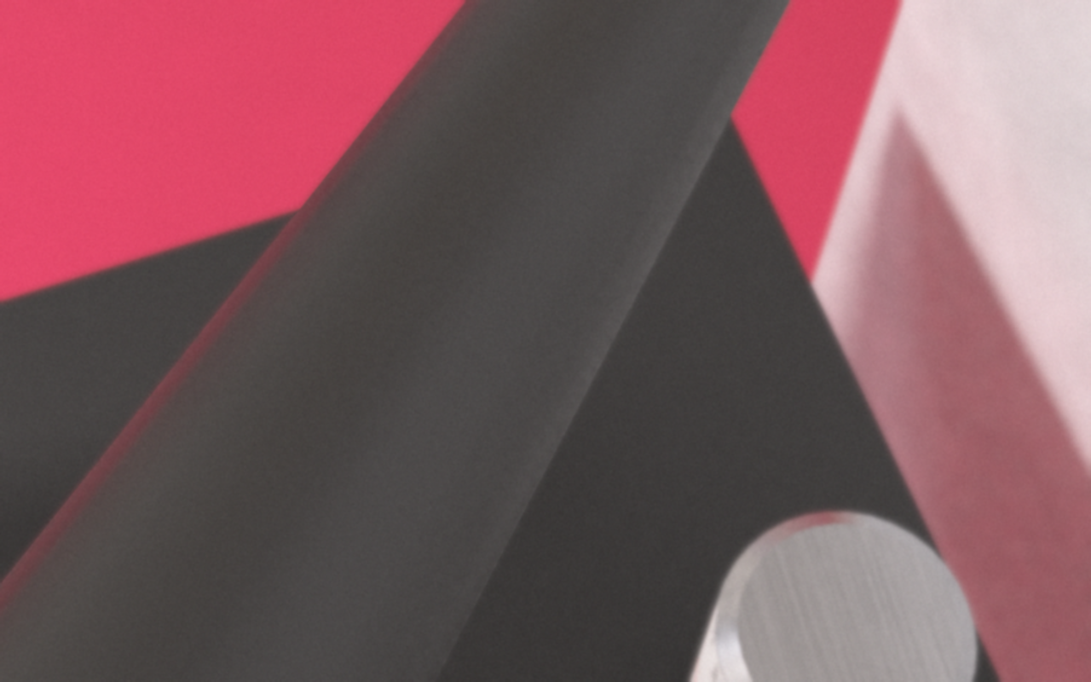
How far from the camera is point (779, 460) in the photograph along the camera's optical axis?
48.9 cm

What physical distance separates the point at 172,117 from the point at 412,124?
109.6 centimetres

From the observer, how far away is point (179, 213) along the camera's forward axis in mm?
1231

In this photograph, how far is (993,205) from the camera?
54.7 centimetres

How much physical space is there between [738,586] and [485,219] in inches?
6.22

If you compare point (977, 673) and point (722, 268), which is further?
point (722, 268)

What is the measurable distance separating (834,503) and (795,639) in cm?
15.8

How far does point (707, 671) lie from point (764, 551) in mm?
33

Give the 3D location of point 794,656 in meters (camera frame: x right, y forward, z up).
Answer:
(0.050, 0.329, -0.063)

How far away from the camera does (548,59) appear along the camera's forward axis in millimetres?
223

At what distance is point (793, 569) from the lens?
0.336 m

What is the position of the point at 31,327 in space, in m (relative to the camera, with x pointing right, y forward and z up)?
(-0.159, 0.508, 0.004)

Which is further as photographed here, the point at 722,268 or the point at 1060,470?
the point at 1060,470

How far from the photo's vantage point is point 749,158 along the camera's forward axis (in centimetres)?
53.3

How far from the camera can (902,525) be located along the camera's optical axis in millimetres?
480

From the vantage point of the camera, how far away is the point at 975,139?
545mm

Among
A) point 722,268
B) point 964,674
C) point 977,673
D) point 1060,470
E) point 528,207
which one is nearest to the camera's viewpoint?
point 528,207

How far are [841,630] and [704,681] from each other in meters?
0.041

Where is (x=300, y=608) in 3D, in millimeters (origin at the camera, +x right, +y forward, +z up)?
(-24, 161, -26)

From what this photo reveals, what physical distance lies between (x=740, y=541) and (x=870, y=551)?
5.58 inches

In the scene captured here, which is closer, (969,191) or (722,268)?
(722,268)

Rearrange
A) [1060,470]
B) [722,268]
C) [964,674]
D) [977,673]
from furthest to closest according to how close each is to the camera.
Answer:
1. [1060,470]
2. [722,268]
3. [977,673]
4. [964,674]

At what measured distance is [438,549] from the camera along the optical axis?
0.176 m
